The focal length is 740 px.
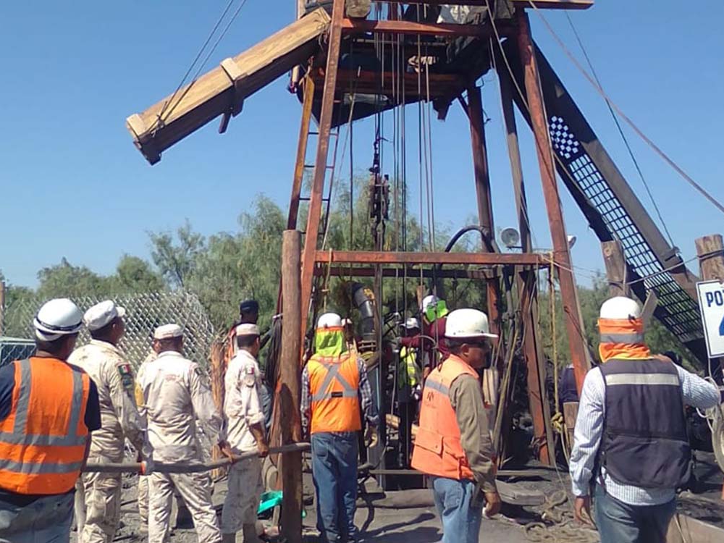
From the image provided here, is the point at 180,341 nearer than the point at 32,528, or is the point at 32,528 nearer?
the point at 32,528

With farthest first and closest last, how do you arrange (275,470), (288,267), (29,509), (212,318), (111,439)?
(212,318)
(275,470)
(288,267)
(111,439)
(29,509)

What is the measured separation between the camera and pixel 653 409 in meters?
3.95

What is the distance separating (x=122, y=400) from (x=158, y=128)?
3.80 m

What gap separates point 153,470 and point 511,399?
512 cm

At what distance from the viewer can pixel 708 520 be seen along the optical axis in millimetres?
7287

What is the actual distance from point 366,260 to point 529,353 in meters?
2.79

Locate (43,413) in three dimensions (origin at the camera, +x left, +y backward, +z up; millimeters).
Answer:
(1600, -3751, -715)

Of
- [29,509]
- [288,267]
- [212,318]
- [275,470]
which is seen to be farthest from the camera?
[212,318]

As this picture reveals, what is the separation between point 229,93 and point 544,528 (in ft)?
18.7

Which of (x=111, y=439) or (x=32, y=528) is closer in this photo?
(x=32, y=528)

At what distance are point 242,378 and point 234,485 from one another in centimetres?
92

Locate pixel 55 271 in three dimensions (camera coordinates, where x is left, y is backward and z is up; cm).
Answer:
(1901, -4624, 2)

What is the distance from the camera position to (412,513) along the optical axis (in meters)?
7.76

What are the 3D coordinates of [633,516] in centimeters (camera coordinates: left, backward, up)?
(-148, -405, -133)

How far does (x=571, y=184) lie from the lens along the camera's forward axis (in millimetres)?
9765

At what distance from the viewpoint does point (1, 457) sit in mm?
3695

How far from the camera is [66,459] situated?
3842 millimetres

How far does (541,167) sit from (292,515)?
463 cm

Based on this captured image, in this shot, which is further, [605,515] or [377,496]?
[377,496]

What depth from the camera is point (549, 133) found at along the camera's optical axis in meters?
8.99

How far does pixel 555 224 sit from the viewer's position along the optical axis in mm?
8197

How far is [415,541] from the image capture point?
272 inches
